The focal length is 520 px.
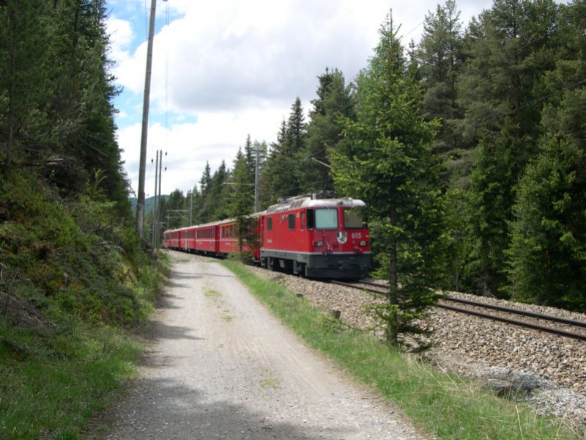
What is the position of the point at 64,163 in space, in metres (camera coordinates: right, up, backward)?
(-6.37, 1.56, -14.40)

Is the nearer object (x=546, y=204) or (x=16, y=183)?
(x=16, y=183)

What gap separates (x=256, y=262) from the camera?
105 ft

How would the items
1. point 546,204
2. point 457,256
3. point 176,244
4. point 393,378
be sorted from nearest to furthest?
point 393,378, point 457,256, point 546,204, point 176,244

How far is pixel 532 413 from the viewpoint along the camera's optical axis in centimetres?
543

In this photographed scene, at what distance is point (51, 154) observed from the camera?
46.2 ft

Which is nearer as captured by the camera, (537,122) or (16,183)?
(16,183)

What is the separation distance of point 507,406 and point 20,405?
4844 mm

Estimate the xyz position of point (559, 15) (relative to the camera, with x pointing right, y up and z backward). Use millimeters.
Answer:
(13707, 10510, -26469)

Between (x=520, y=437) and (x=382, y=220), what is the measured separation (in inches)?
192

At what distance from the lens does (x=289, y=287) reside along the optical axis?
18.7 metres

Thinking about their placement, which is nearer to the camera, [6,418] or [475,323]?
[6,418]

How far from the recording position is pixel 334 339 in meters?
9.08

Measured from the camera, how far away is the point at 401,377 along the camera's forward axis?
20.9 ft

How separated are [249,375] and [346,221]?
1306cm

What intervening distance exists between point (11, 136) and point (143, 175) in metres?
8.12

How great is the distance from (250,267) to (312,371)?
68.0 feet

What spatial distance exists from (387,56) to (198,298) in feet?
31.9

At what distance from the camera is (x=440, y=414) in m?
5.12

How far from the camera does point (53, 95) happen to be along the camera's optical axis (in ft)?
35.4

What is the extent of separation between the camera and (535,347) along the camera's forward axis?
9.70 m

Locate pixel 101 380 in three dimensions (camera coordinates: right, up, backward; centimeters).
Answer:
(-222, -186, -597)

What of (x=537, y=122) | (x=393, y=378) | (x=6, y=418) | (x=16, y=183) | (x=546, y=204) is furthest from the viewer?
(x=537, y=122)
